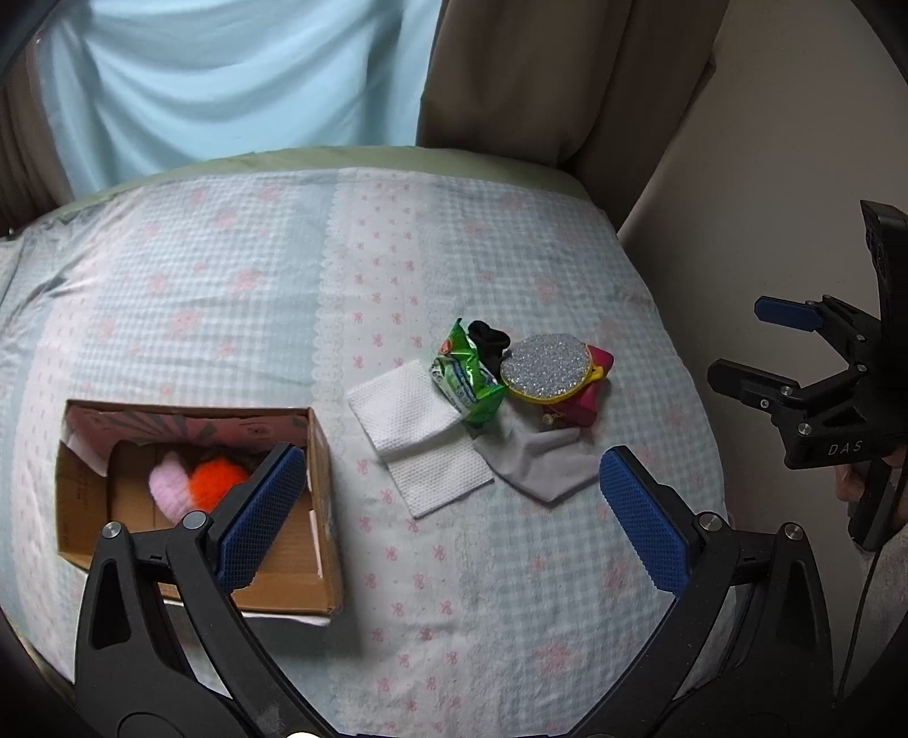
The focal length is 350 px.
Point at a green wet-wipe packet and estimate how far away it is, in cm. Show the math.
Pixel: (471, 388)
Endpoints: (442, 343), (492, 417)
Apparent span = √((492 - 442)² + (417 - 343)²) = 89 px
Real span ≈ 9.4 cm
Distance = focal length · real span / apparent span = 350 · 9.4 / 89 = 37.0 cm
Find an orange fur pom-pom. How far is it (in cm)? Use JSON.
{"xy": [213, 477], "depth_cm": 24.6}
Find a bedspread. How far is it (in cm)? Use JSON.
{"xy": [496, 613], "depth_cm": 27.7}
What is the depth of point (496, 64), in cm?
51.4
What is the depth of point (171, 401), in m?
0.319
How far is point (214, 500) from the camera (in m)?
0.235
